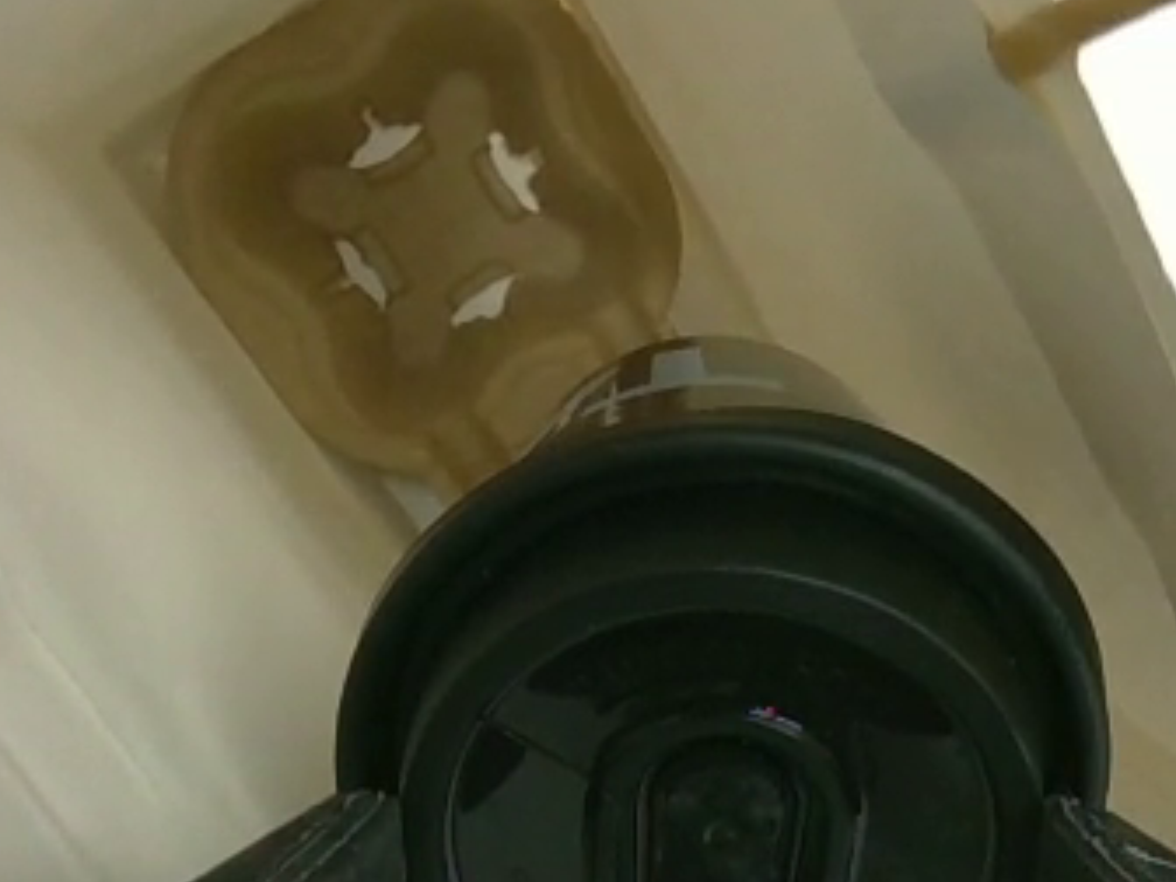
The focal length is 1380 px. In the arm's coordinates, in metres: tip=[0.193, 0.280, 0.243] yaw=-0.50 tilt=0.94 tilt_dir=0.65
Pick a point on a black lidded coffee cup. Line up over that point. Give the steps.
Black lidded coffee cup: pixel (722, 757)
Where the gripper would land: (693, 749)
Offset right in the image ~ -0.002 m
Offset up in the image ~ 0.001 m
Image right, in the arm's axes = (cos(yaw), sin(yaw)) = (cos(-0.50), sin(-0.50)) = (0.878, -0.479)
Image up, in the arm's axes = (-sin(yaw), cos(yaw)) = (0.479, 0.878)
Move = offset right * image right + offset up * image up = -0.002 * (0.878, -0.479) + 0.001 * (0.479, 0.878) = (-0.001, 0.002) m
Goal = tip + move = (0.193, 0.280) + (-0.001, 0.002) = (0.192, 0.282) m
Distance to move = sqrt((-0.001)**2 + 0.002**2) = 0.002 m
Lined up before the move (within 0.02 m)? 0.002 < 0.02, so yes
